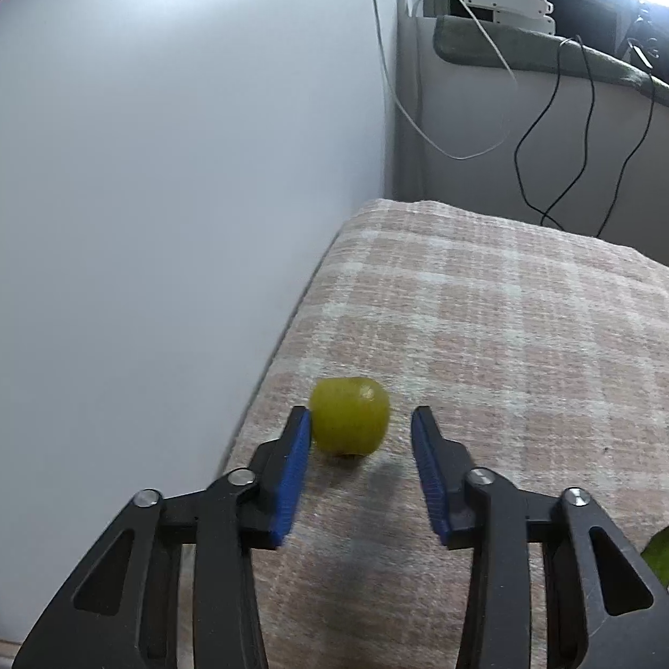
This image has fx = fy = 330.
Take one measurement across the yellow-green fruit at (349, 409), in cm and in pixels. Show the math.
True size ~ 3.1 cm
Endpoints: (349, 377), (349, 456)
Size in pixels = 456 - 377 = 79 px
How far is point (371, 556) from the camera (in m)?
0.099
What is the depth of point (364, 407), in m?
0.115
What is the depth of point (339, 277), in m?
0.200
